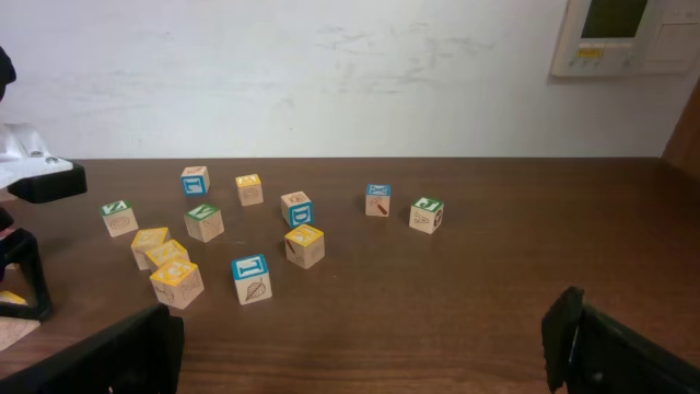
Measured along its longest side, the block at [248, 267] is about 0.042 m.
